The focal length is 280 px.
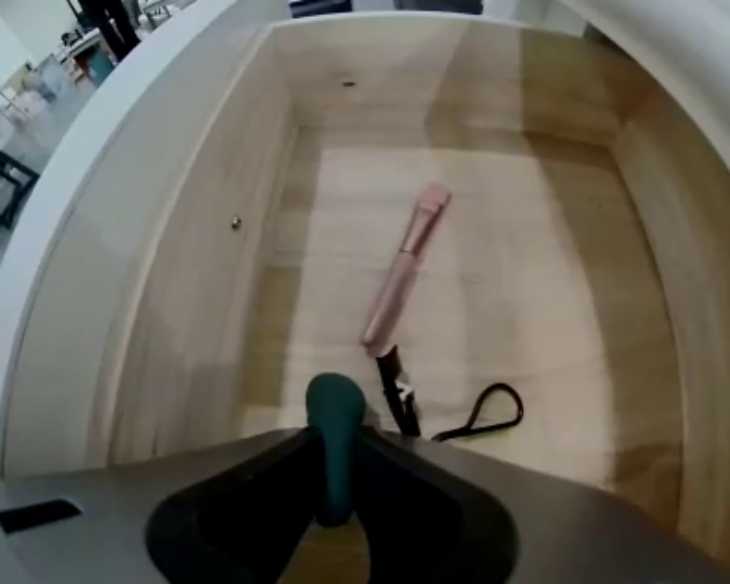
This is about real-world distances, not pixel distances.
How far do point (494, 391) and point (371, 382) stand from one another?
2.37 inches

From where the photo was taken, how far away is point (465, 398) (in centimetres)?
12.5

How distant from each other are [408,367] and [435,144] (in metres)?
0.150

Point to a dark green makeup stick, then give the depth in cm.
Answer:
(334,439), 9.9 cm

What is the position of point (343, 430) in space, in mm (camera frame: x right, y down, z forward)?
(-8, 54, 101)

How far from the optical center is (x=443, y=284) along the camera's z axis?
14.6 cm

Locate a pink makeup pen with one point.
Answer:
[402,268]

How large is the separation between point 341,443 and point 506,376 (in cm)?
8.5

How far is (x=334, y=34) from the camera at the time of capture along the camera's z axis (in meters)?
0.137

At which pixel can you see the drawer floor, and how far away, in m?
(528, 268), 0.147 m

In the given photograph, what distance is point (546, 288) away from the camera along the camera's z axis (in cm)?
14.3

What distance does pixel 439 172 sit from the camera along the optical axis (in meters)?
0.172

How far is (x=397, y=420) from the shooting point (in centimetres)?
12.2

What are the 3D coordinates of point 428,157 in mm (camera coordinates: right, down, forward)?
(44, -91, 176)

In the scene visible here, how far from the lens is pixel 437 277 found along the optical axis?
0.484 feet

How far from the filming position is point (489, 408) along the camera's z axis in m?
0.123
